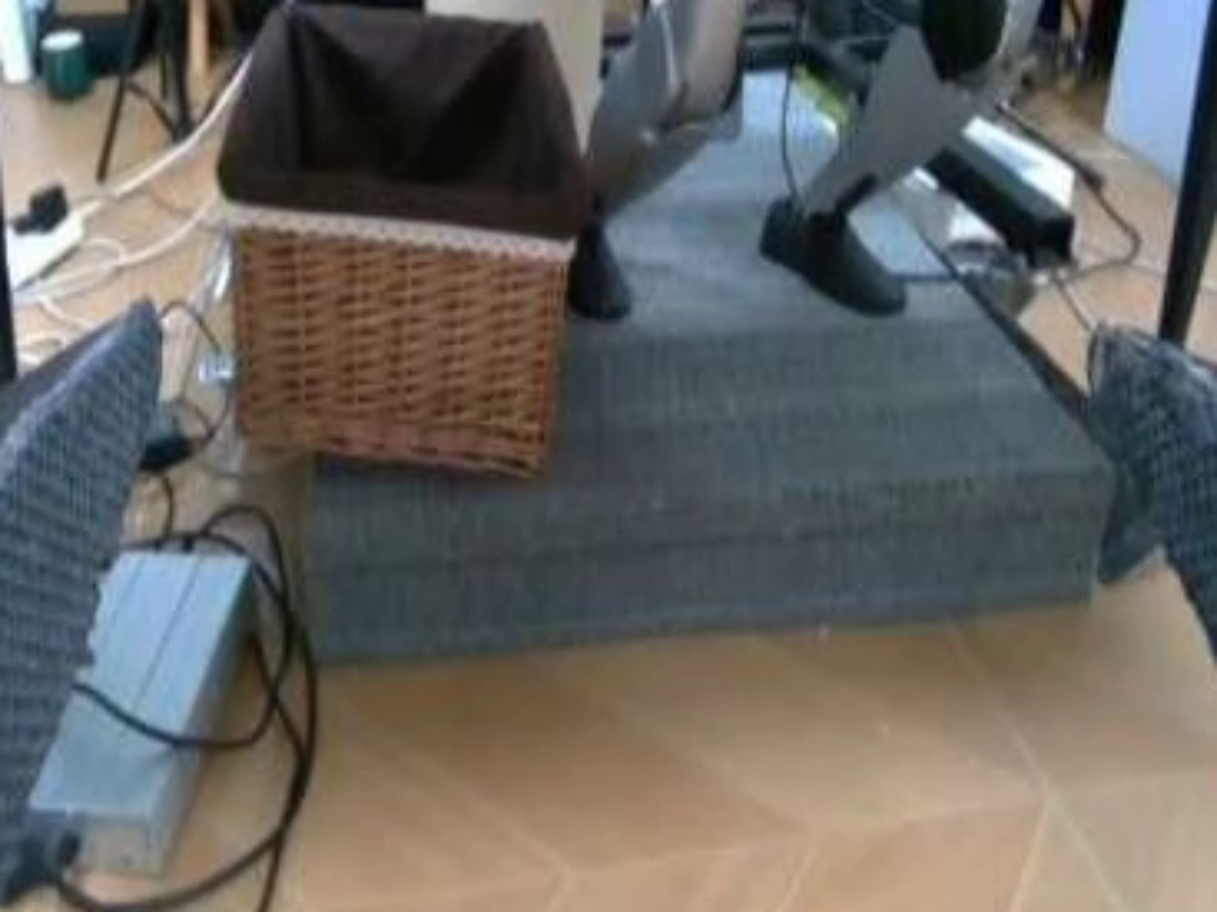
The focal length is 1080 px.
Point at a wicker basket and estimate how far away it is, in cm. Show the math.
Location: (396, 343)
Opposite edges: (238, 325), (558, 357)
Span in the image = √((558 - 238)² + (357 - 325)²) = 322 px
True span ≈ 28.8 cm
Distance from the camera = focal length × true span / span in the image = 1080 × 28.8 / 322 = 96.6 cm
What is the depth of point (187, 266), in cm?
163.3
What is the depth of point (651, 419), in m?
1.097
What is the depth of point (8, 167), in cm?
196.4
